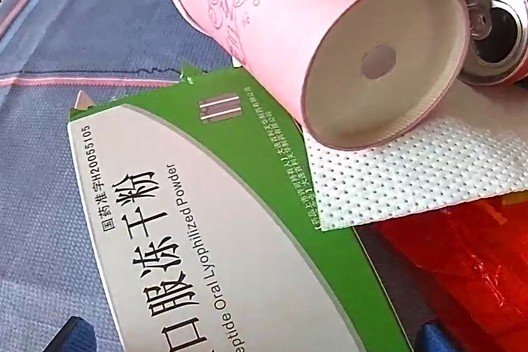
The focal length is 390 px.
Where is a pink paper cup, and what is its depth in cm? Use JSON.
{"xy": [301, 12], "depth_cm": 8.0}
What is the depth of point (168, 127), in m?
0.12
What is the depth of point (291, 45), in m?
0.08
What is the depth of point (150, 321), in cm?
9.8
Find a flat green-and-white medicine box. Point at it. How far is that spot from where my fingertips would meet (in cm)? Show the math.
Where the fingertips would meet: at (250, 317), depth: about 13.1 cm
Flat green-and-white medicine box: at (236, 285), depth: about 10.2 cm
Forward = object depth - fingertip depth = 10.2 - 13.1 = -2.9 cm
Right of the fingertips: about -0.4 cm
Down from the fingertips: about -1.6 cm
Total distance = sqrt(forward^2 + right^2 + down^2) = sqrt((-2.9)^2 + (-0.4)^2 + (-1.6)^2) = 3.3 cm
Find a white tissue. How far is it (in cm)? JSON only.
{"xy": [466, 158], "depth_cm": 10.5}
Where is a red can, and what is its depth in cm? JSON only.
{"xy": [518, 23], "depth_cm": 11.4}
